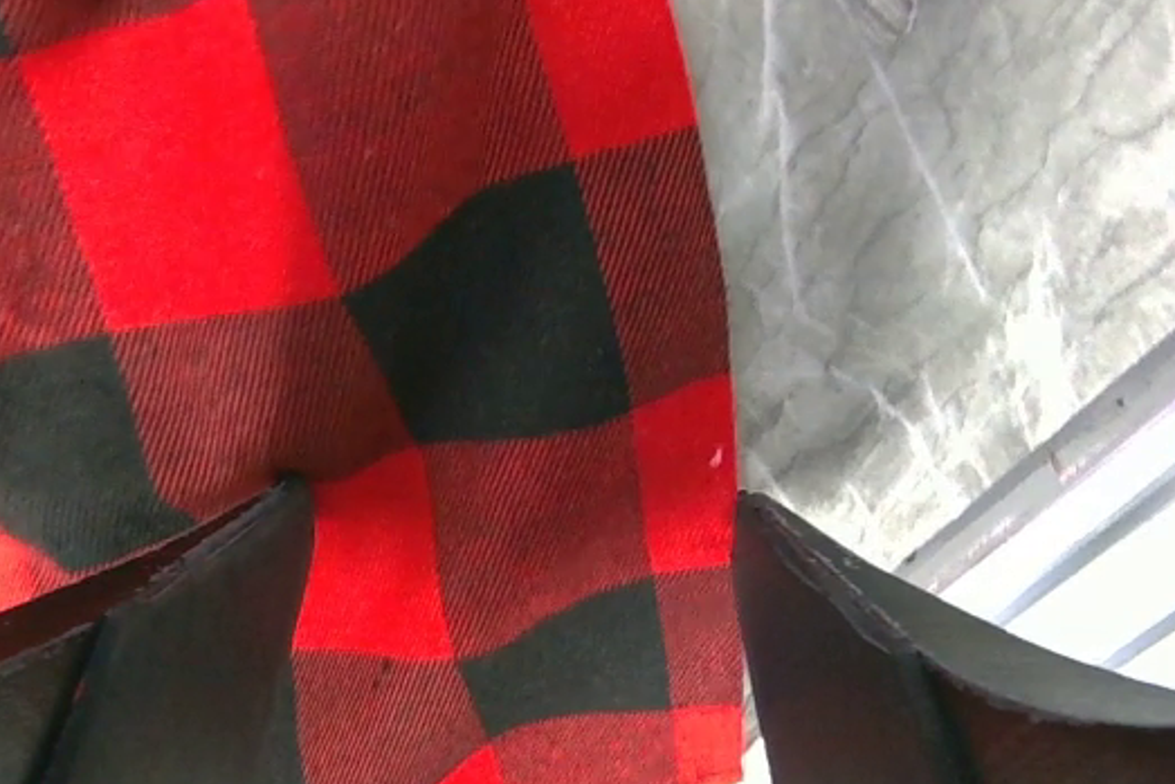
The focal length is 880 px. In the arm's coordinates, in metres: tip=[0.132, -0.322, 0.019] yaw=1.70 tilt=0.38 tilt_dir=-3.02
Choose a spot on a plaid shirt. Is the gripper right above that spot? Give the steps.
Plaid shirt: pixel (254, 169)
Where the gripper would land: (519, 500)
Gap right in the image ~ -0.036 m
Gap up in the image ~ 0.057 m
Image right, in the arm's axes = (cos(yaw), sin(yaw)) = (cos(1.70), sin(1.70)) = (-0.129, 0.992)
Image up, in the arm's axes = (-sin(yaw), cos(yaw)) = (-0.992, -0.129)
Move = gap right * image right + gap up * image up = -0.036 * (-0.129, 0.992) + 0.057 * (-0.992, -0.129) = (-0.052, -0.043) m
Goal = tip + move = (0.132, -0.322) + (-0.052, -0.043) = (0.080, -0.365) m
Distance to move = sqrt((-0.052)**2 + (-0.043)**2) = 0.067 m
Lined up (within 0.02 m)? 0.067 >= 0.02, so no
